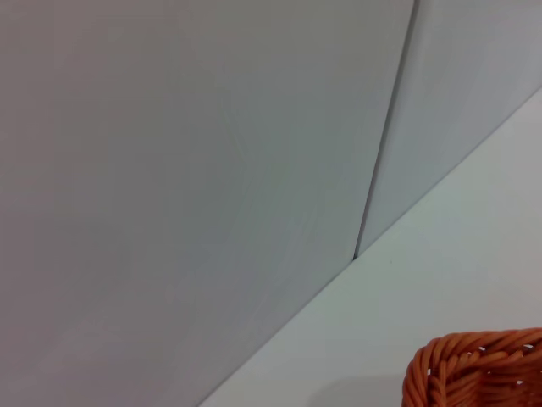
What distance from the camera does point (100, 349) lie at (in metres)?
0.19

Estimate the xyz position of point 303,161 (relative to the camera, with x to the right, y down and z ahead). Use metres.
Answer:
(0.017, -0.020, 0.235)

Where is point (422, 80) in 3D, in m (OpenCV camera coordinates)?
(0.087, -0.070, 0.289)

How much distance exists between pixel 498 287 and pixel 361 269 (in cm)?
9.0

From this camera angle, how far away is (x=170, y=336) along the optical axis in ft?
0.73

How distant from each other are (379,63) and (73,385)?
18.8 cm

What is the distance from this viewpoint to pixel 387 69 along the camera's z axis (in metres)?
0.25

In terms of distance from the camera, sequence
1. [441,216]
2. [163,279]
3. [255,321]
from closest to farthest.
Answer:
[163,279], [255,321], [441,216]

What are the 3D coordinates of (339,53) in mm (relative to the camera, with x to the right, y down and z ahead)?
(30, -62, 213)

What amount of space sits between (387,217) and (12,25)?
0.29m

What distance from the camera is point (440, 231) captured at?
38.5cm

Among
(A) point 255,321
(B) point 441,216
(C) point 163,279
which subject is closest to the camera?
(C) point 163,279

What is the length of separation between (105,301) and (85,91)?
7.8 cm

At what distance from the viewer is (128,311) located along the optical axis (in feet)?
0.63

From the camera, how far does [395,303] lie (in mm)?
335

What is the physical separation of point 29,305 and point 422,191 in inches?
12.22

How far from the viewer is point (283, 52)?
0.608 feet

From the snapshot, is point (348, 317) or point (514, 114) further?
point (514, 114)

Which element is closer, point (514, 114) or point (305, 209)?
point (305, 209)

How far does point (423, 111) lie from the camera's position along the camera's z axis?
313mm

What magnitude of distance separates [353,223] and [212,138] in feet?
0.53

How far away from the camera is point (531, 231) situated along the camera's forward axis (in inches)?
15.22

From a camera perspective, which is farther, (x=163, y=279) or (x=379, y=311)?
(x=379, y=311)
